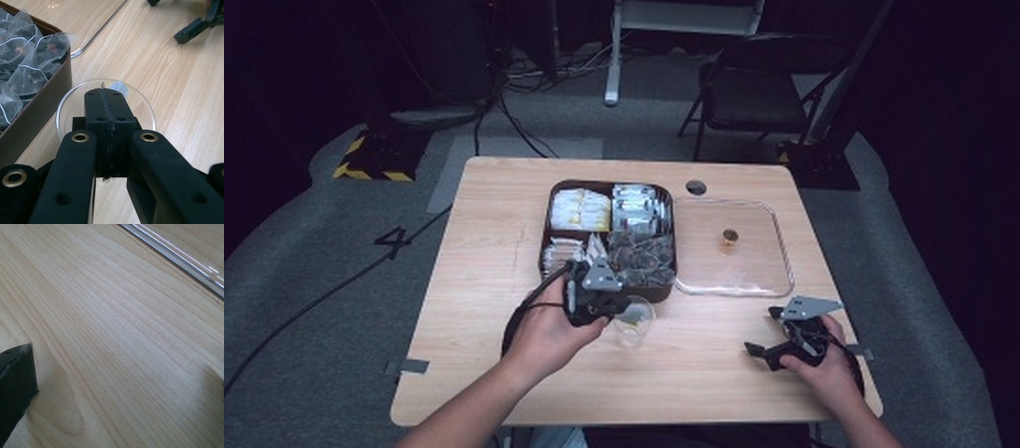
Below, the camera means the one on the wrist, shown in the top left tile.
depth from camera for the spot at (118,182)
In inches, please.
I'd say 8.5 in.
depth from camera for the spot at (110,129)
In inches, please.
I'd say 3.5 in.
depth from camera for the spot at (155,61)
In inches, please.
I'd say 11.9 in.
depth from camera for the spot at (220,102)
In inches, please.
I'd say 11.1 in.
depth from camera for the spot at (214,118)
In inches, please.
I'd say 10.6 in.
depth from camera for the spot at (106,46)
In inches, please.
I'd say 12.0 in.
